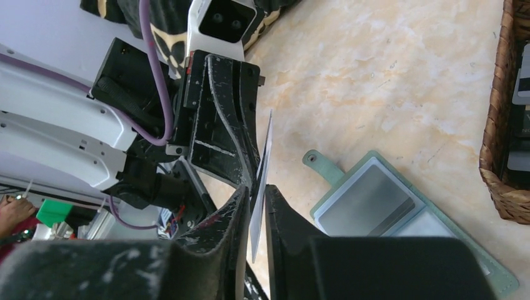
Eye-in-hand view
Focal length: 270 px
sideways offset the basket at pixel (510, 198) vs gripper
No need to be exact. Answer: It comes to 134 mm to the right.
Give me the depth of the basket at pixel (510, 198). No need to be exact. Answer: 141 mm or so.
